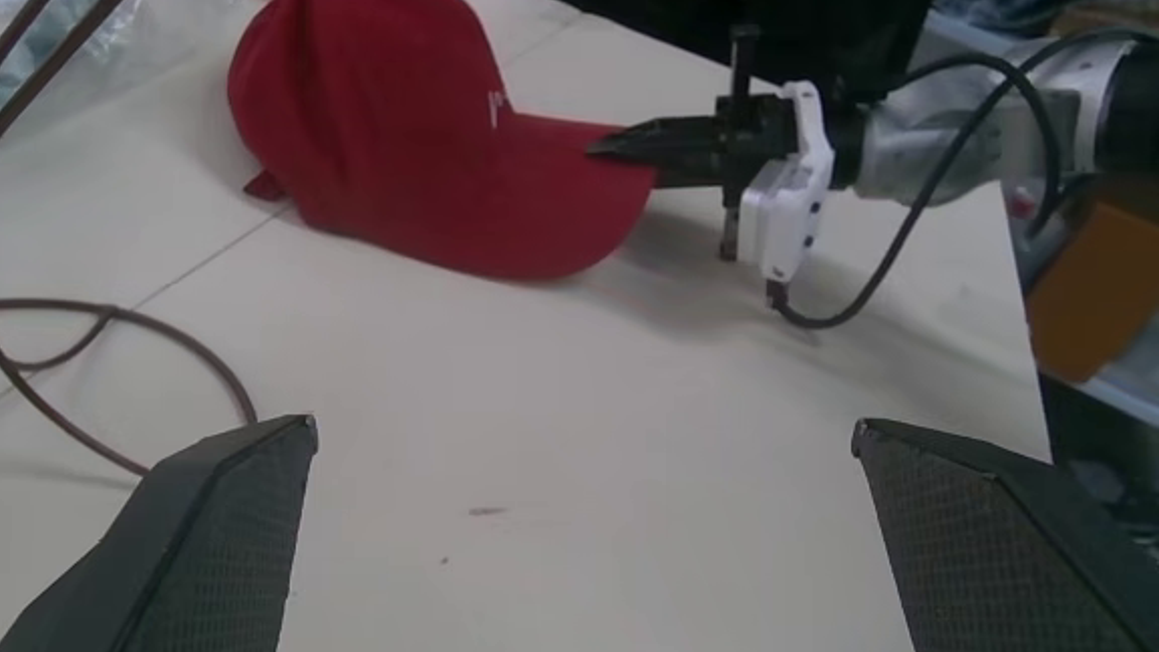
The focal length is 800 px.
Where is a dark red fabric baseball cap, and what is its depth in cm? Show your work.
Position in the image: (375, 113)
Opposite edges: (245, 32), (623, 239)
Span in pixels = √((623 − 245)² + (239 − 32)²) = 431 px
True span ≈ 21.8 cm
Distance = focal length × true span / span in pixels = 800 × 21.8 / 431 = 40.5 cm
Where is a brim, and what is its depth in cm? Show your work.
Position in the image: (552, 210)
Opposite edges: (495, 176), (595, 263)
Span in pixels = √((595 − 495)² + (263 − 176)²) = 133 px
True span ≈ 7.0 cm
Distance = focal length × true span / span in pixels = 800 × 7.0 / 133 = 42.1 cm
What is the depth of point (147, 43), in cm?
46.6
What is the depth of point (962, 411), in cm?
38.1
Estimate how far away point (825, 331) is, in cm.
40.5
